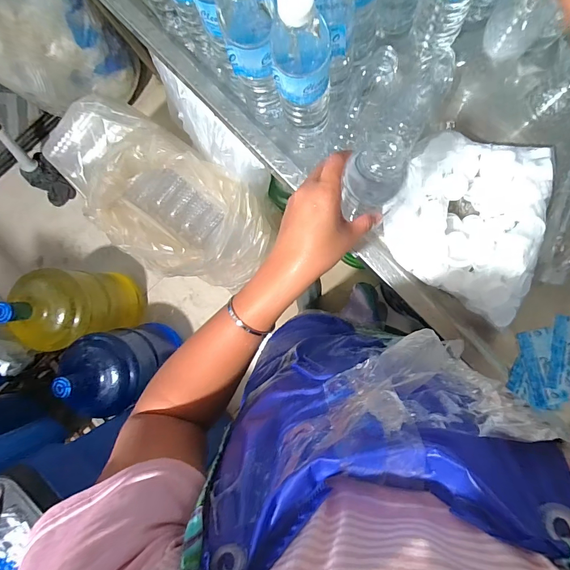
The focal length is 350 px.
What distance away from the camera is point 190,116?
0.858 m

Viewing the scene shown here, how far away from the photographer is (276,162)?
0.489 metres

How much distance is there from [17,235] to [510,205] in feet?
5.764

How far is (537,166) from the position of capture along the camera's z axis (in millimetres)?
404

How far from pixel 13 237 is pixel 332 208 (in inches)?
65.49

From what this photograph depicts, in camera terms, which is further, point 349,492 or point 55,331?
point 55,331

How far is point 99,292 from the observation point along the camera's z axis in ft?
3.942

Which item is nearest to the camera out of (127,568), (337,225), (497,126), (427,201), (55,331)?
(127,568)

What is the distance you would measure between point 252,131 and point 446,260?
32.4 cm

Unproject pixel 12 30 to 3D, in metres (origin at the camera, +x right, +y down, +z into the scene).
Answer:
(-0.766, -0.723, 1.053)

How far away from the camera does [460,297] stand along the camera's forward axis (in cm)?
42.0

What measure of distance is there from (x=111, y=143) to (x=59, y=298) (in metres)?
0.491

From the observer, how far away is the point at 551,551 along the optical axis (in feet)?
0.496

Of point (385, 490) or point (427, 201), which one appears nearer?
point (385, 490)

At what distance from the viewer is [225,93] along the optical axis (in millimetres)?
511

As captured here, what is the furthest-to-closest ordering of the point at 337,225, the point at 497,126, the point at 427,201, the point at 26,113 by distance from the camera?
1. the point at 26,113
2. the point at 497,126
3. the point at 427,201
4. the point at 337,225

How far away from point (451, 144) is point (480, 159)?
51 millimetres

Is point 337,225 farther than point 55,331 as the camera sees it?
No

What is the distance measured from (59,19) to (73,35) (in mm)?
47

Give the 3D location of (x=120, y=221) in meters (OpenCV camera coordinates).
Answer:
(-0.460, -0.182, 1.029)

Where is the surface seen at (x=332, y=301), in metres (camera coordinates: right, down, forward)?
(0.183, 0.061, 1.269)

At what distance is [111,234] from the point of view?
3.388ft

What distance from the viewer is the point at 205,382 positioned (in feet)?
1.113
